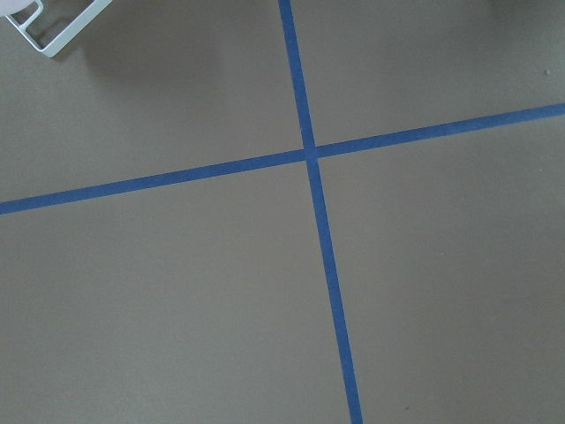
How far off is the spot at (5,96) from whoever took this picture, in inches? 13.6 in
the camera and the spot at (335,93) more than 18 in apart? nope
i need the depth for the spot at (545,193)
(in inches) 13.3 in
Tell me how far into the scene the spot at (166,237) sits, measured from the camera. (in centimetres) 34.5 cm
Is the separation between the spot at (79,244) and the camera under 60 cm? yep
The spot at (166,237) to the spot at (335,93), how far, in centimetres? 18.5 cm
